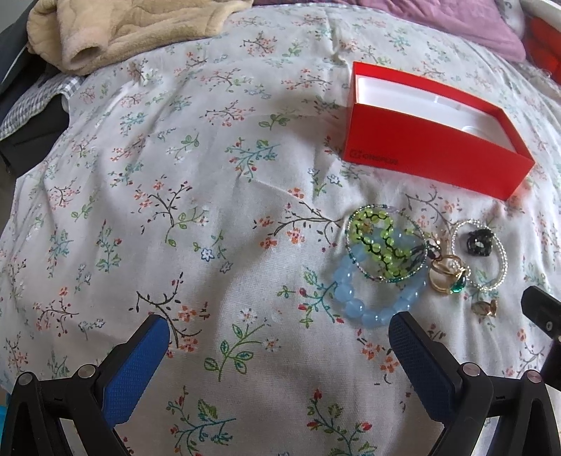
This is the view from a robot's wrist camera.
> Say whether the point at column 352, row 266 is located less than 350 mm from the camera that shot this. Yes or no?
Yes
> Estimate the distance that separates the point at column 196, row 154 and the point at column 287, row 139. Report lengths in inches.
3 in
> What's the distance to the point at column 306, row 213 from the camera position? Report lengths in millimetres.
178 mm
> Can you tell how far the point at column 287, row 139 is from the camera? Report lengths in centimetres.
21 cm
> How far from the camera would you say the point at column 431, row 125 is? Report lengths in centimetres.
15 cm
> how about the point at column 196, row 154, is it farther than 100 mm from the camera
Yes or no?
Yes
